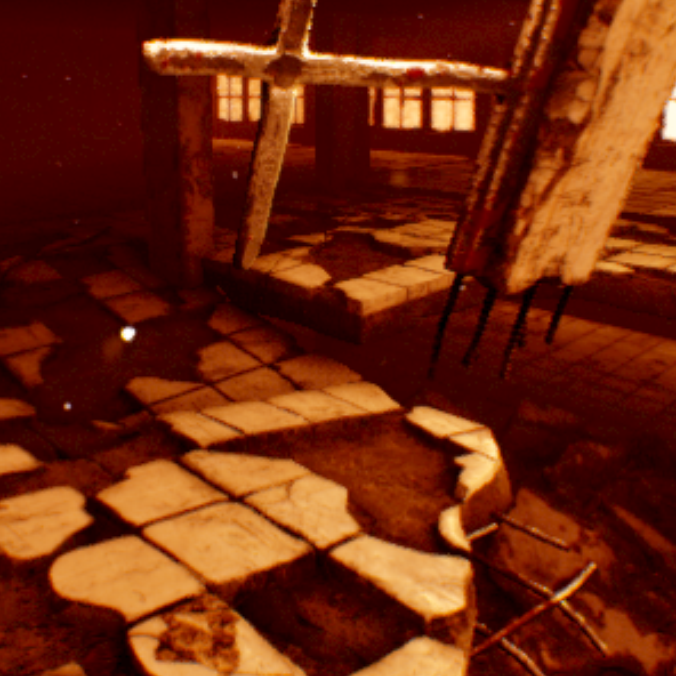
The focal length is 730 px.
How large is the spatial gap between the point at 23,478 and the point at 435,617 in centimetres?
201

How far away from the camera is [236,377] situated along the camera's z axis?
5571mm

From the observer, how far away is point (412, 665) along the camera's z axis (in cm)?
257

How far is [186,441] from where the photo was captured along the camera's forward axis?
4.19 m

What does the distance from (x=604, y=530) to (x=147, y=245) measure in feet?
16.5

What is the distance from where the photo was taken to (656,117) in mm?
1842

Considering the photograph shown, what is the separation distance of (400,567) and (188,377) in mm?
2845

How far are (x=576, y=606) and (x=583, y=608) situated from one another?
5cm

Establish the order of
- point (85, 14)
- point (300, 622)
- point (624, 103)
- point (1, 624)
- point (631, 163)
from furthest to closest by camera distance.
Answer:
point (85, 14) → point (300, 622) → point (1, 624) → point (631, 163) → point (624, 103)

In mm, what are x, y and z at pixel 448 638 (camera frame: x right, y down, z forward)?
(388, 1078, 2883)

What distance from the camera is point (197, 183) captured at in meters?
6.62

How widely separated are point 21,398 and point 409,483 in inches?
107

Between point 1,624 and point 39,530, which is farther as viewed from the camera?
point 39,530

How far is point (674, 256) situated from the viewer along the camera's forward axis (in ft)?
24.0

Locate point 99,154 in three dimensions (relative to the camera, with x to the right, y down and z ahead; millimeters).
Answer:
(-4811, -3710, 13939)

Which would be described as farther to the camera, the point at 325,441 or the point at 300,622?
the point at 325,441

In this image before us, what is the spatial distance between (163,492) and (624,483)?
521 cm

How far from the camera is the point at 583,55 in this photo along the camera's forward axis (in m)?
1.60

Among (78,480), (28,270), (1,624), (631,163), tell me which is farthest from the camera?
(28,270)

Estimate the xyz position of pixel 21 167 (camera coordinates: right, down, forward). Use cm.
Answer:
(-592, -319, 1286)

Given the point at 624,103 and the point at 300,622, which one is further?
the point at 300,622

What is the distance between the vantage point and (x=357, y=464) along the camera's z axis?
4.42 meters

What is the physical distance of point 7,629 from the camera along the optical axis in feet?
8.25
